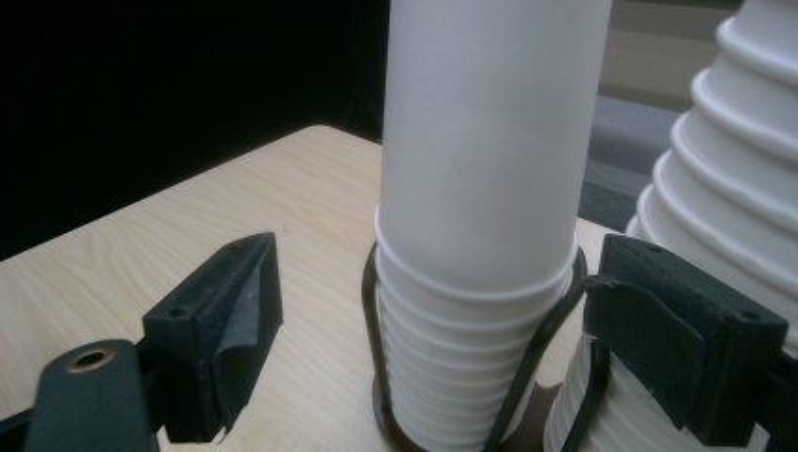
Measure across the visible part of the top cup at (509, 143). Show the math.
True size ≈ 6.8 cm
Edge pixels: (384, 135), (585, 149)
Size in pixels = √((585 − 384)² + (149 − 135)²) = 201 px
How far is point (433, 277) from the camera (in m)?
0.159
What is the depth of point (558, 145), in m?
0.128
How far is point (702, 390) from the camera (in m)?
0.067
